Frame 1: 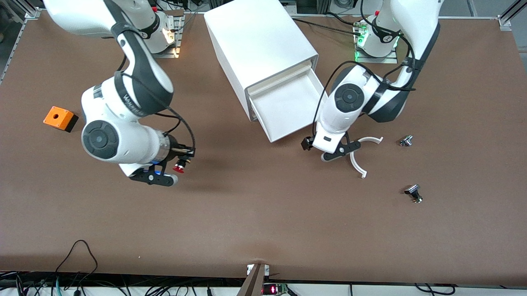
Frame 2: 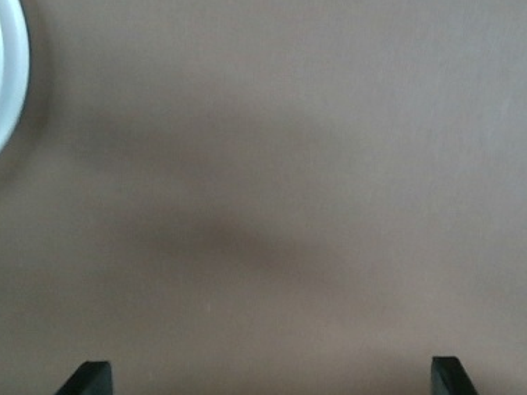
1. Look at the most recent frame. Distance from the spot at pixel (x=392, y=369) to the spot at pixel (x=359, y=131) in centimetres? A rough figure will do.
13 centimetres
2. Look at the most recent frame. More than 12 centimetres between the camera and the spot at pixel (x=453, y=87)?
yep
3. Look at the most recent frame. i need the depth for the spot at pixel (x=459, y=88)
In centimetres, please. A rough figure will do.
26 centimetres
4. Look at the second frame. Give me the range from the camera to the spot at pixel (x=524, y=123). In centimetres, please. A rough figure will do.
26 centimetres
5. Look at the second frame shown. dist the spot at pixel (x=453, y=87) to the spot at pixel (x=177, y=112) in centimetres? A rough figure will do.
14 centimetres
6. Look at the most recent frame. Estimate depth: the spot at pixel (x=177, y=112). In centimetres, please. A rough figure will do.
27 centimetres
